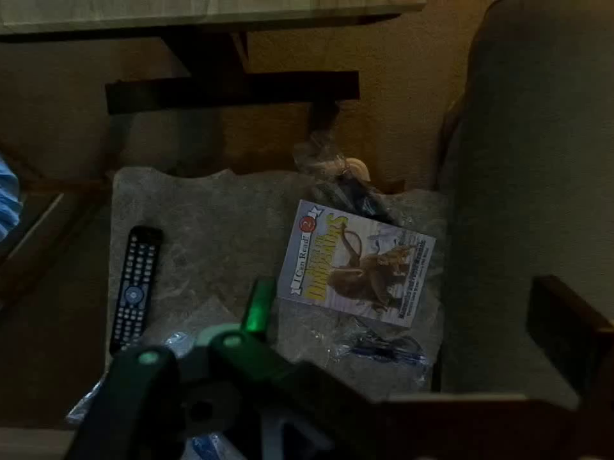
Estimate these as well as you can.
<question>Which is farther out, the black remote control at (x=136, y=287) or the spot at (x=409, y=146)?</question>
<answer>The spot at (x=409, y=146).</answer>
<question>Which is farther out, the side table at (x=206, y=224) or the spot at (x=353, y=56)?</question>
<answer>The spot at (x=353, y=56).</answer>
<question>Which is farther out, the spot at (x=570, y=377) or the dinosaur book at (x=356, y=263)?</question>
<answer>The dinosaur book at (x=356, y=263).</answer>
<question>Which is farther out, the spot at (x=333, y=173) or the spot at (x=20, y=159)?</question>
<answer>The spot at (x=20, y=159).</answer>
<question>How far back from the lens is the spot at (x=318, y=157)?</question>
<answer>687 millimeters.</answer>
